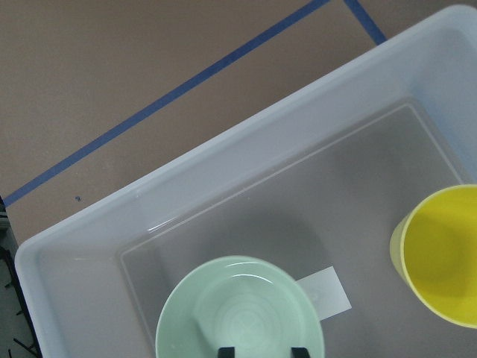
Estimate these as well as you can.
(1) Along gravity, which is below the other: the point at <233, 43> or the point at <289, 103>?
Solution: The point at <233, 43>
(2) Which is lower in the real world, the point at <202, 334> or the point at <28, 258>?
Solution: The point at <202, 334>
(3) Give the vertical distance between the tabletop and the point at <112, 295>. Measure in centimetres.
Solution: Approximately 1.9 cm
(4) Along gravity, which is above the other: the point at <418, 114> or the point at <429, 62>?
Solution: The point at <429, 62>
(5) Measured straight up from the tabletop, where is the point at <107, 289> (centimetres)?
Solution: Approximately 2.4 cm
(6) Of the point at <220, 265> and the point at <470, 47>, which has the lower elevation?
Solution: The point at <220, 265>
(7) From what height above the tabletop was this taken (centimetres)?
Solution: Approximately 30.1 cm
